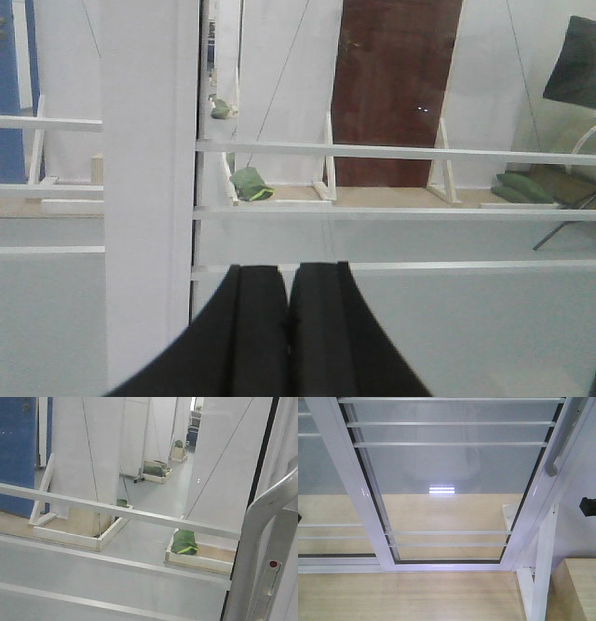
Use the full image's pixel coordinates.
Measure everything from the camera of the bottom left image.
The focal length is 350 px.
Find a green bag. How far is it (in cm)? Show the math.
Position in the image: (185, 544)
Edge pixels: (172, 541), (196, 543)
Apparent size = sqrt((196 - 172)**2 + (543 - 541)**2) = 24 px
Physical size ~ 2.9 cm
Distance = focal length * physical size / apparent size = 350 * 2.9 / 24 = 42.3 cm
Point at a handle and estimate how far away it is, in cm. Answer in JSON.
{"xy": [275, 510], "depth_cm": 35.0}
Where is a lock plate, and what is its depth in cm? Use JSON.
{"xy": [270, 589], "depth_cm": 42.6}
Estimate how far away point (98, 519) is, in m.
0.425
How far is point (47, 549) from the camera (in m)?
0.446
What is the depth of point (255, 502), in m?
0.350
